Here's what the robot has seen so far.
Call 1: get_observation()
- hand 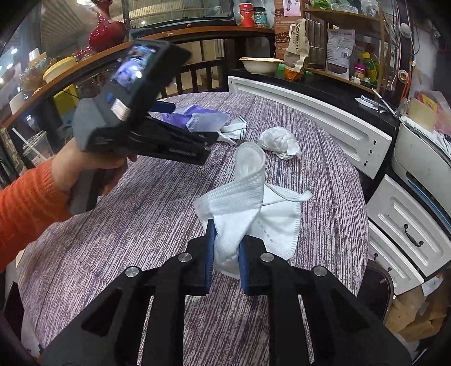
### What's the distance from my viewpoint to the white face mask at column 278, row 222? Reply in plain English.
I'd estimate 13.4 centimetres.

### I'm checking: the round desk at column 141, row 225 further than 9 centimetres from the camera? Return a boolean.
true

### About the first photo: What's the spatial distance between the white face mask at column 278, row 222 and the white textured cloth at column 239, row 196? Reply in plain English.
Somewhere around 4.2 centimetres.

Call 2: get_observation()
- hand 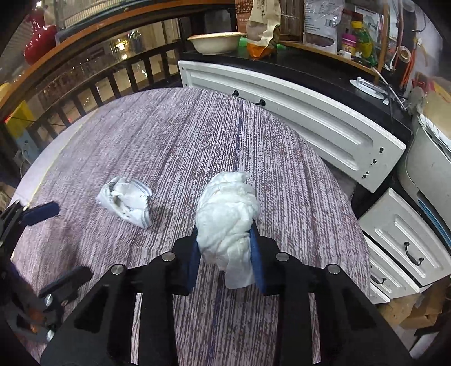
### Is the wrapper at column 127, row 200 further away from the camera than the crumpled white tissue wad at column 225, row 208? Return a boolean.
true

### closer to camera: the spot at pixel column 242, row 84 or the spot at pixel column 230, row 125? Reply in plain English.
I'd say the spot at pixel column 230, row 125.

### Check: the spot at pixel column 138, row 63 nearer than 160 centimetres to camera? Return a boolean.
true

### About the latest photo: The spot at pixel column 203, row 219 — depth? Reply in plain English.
11.0 centimetres, roughly.

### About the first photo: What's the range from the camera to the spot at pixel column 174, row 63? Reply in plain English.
I'd estimate 11.5 centimetres.

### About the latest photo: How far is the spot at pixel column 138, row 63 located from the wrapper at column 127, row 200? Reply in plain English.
That's roughly 126.1 centimetres.

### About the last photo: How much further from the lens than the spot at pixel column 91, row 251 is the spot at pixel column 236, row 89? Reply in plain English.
The spot at pixel column 236, row 89 sits 31.0 centimetres further back.

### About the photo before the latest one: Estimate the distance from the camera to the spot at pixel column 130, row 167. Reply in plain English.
Roughly 27.8 centimetres.

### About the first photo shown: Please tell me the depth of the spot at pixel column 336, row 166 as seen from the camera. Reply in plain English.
I'd say 23.3 centimetres.

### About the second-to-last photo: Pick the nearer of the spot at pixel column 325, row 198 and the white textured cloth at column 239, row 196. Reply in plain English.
It's the white textured cloth at column 239, row 196.

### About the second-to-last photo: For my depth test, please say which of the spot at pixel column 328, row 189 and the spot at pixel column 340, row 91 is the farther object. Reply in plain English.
The farther one is the spot at pixel column 340, row 91.

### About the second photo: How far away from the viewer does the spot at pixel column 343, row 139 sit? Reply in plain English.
Close to 29.5 centimetres.

